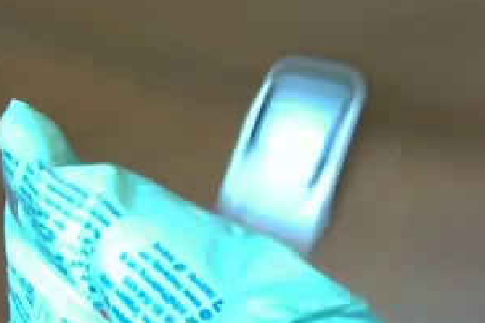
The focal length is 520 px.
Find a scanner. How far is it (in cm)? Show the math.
Pixel: (293, 155)
Endpoints: (240, 130), (344, 165)
Size in pixels = √((344 - 240)² + (165 - 130)²) = 110 px
True size ≈ 9.5 cm
Depth = focal length × true size / size in pixels = 520 × 9.5 / 110 = 44.9 cm
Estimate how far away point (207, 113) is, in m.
0.595
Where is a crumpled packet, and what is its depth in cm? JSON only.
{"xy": [148, 301], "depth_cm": 7.8}
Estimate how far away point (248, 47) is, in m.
0.500
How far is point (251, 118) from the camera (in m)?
0.471
